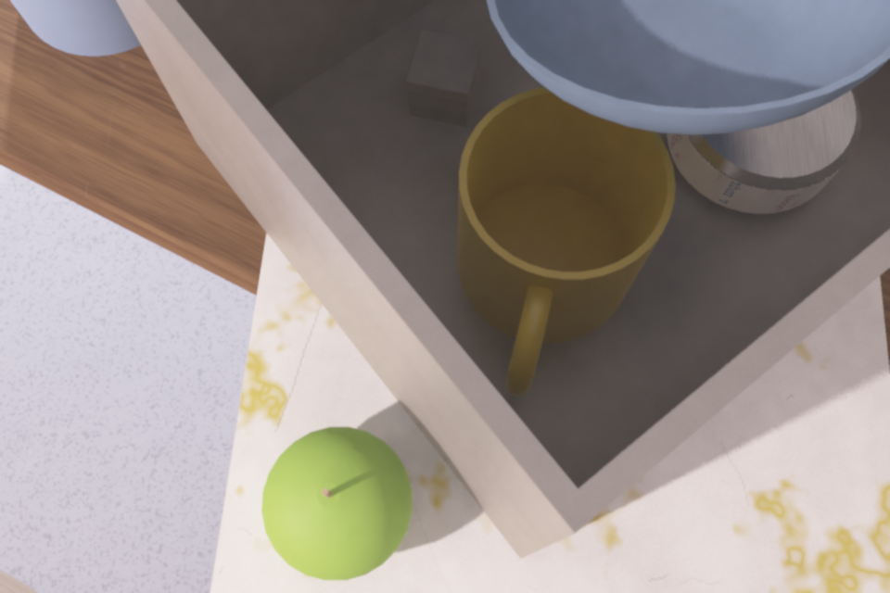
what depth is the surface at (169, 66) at Around 31.8 cm.
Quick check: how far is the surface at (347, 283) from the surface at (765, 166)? Around 21.8 cm.
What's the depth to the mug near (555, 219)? Around 41.3 cm.
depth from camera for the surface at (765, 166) Around 38.7 cm.
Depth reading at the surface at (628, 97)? Around 33.6 cm.
